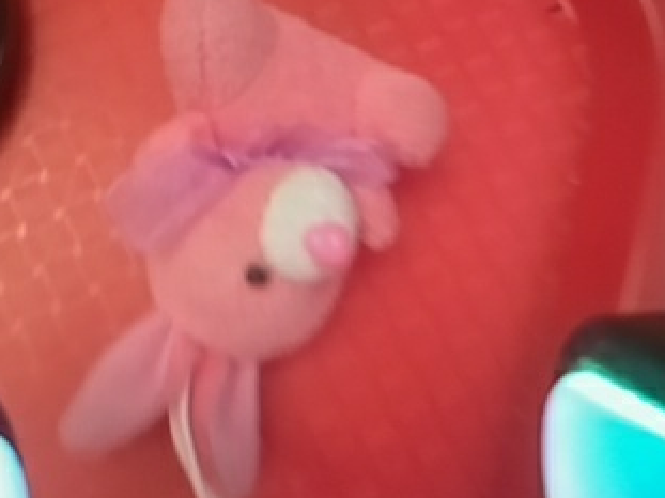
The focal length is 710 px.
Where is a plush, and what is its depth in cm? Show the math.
Position in the image: (253, 197)
Endpoints: (91, 452), (326, 33)
Size in the image = sqrt((326 - 91)^2 + (452 - 33)^2) = 480 px
Real size: about 8.4 cm
Distance from the camera = focal length * real size / size in the image = 710 * 8.4 / 480 = 12.4 cm
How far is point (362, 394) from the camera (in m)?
0.139
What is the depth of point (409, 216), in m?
0.147
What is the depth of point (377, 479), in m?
0.136
